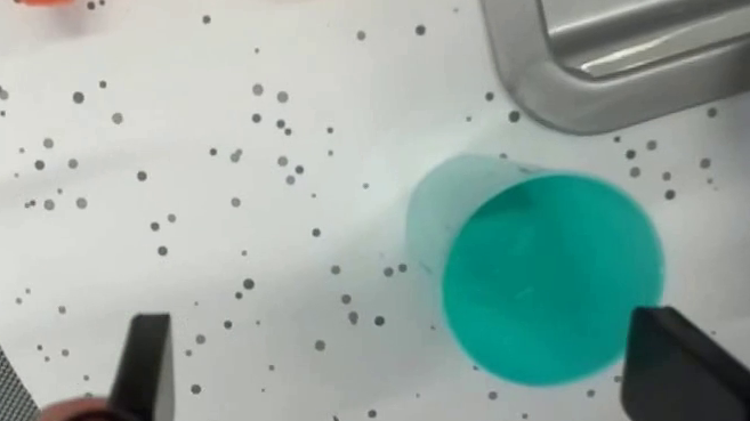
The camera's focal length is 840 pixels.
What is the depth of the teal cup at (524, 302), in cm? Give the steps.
Physical span ≈ 4.7 cm
Edges: (509, 379), (551, 170)
Span in pixels = sqrt((551 - 509)^2 + (379 - 170)^2) = 213 px
Depth = focal length * physical span / span in pixels = 840 * 4.7 / 213 = 18.5 cm
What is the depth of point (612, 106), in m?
0.236
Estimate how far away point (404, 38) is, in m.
0.236
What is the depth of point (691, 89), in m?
0.235
